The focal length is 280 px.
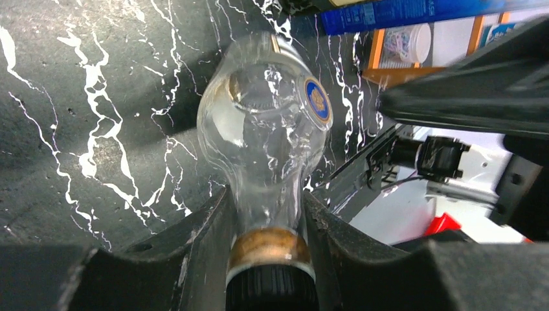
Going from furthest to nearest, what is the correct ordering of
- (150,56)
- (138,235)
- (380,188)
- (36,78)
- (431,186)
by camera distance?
1. (431,186)
2. (380,188)
3. (138,235)
4. (150,56)
5. (36,78)

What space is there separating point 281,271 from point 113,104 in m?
0.204

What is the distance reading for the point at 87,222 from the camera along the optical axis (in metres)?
0.236

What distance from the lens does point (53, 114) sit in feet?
0.675

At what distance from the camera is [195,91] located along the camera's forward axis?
279mm

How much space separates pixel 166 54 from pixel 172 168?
107 mm

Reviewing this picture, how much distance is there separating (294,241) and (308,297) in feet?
0.087

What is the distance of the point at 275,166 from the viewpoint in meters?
0.136

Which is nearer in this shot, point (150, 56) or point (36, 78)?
point (36, 78)

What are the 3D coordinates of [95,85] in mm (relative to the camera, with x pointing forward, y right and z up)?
(220, -138, 57)

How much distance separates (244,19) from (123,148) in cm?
18.2

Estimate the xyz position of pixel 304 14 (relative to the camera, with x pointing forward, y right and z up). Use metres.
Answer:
(0.342, 0.043, 0.176)

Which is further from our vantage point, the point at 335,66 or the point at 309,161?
the point at 335,66

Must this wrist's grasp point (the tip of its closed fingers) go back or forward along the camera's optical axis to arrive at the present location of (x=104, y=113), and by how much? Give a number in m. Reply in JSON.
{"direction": "forward", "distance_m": 0.079}

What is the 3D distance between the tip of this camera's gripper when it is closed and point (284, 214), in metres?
0.024

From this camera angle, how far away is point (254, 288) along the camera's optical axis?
0.331ft

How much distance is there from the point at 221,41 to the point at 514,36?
0.796ft

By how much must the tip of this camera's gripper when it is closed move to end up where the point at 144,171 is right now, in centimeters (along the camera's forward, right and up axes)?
(11.1, -11.5, 0.5)

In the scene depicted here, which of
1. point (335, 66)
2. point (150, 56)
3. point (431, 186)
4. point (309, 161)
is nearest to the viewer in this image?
point (309, 161)

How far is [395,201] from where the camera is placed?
70.4 cm

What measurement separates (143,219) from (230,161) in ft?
0.576

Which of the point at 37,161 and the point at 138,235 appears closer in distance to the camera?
the point at 37,161

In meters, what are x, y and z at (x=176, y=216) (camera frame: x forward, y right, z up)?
(0.292, -0.097, -0.061)

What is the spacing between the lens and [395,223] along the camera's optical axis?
737 millimetres

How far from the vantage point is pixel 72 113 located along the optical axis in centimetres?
21.3

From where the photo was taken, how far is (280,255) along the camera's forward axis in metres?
0.110

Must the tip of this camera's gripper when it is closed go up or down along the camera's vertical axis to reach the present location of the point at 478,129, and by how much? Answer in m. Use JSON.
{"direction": "up", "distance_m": 0.026}
